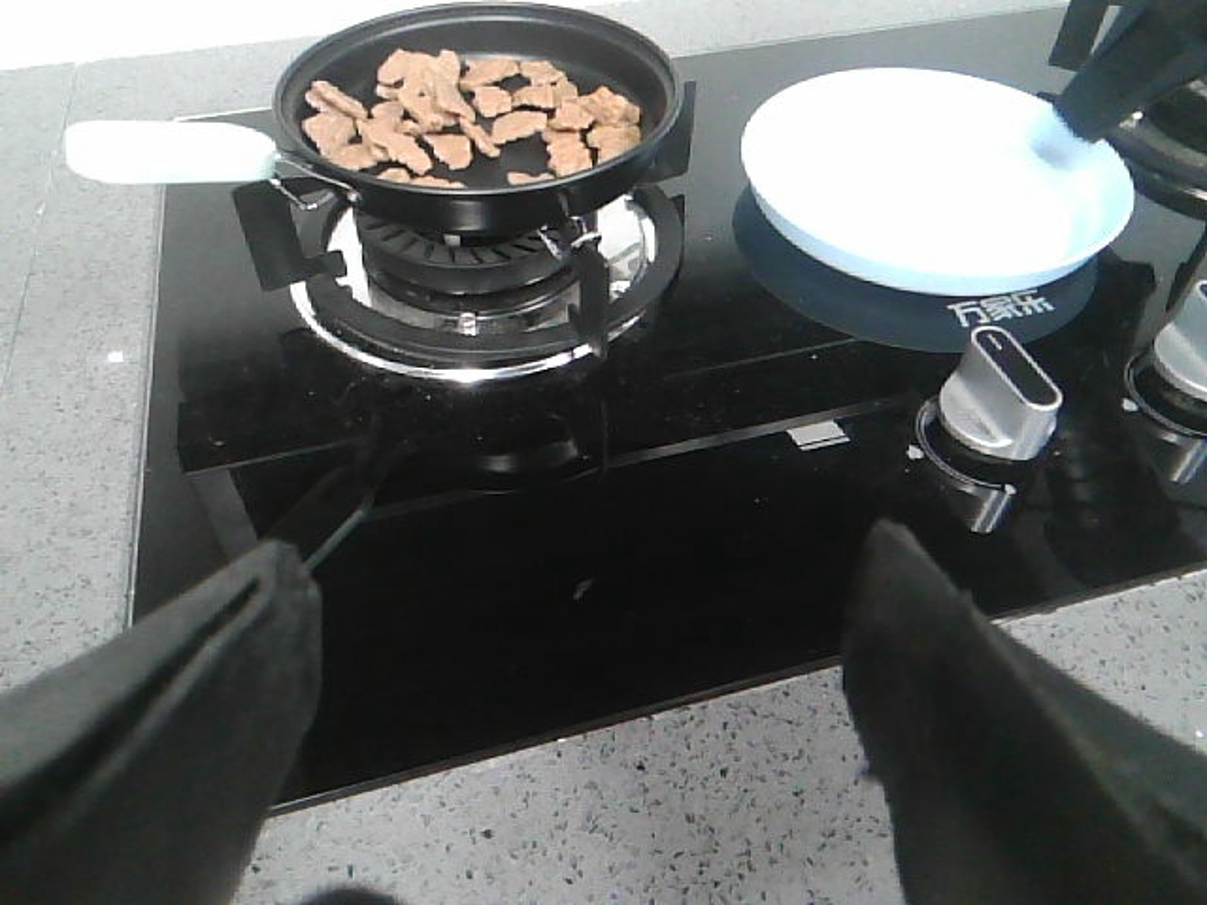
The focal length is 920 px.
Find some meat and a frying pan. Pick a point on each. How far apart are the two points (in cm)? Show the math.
Meat: at (521, 123), depth ≈ 39.4 cm
Frying pan: at (596, 51), depth ≈ 42.6 cm
Offset across the image ≈ 5.3 cm
Depth offset = 42.6 − 39.4 = 3.2 cm
Total distance = √(offset across the image² + depth offset²) = √(5.3² + 3.2²) = 6.2 cm
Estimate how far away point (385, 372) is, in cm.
38.6
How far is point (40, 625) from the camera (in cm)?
30.9
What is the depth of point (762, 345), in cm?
39.9
